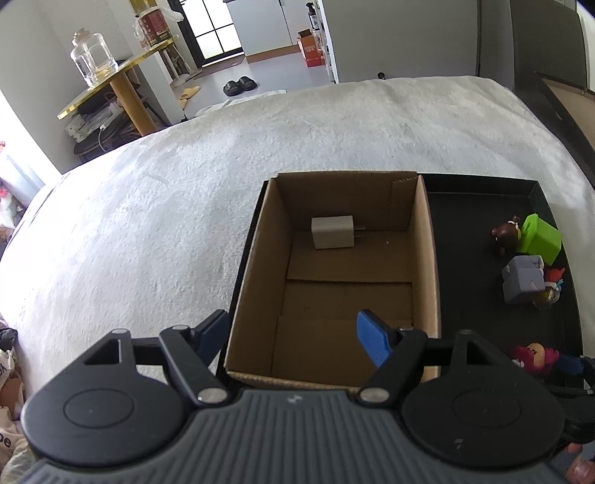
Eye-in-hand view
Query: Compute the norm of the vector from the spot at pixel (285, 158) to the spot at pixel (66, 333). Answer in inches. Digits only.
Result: 21.0
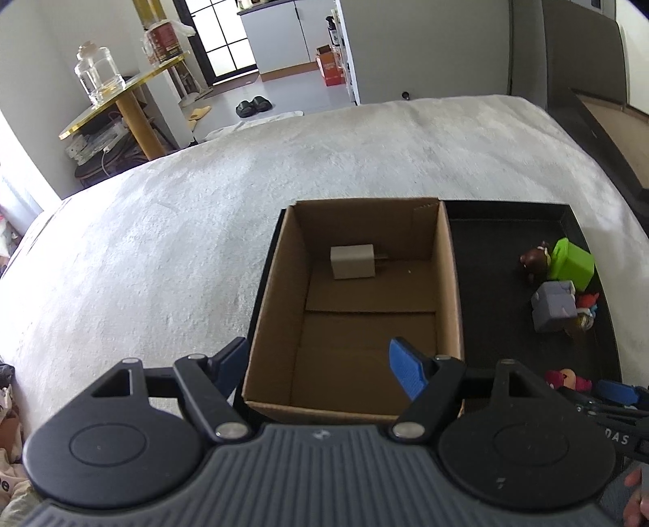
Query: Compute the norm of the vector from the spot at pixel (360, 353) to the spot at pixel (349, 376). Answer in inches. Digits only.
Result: 1.0
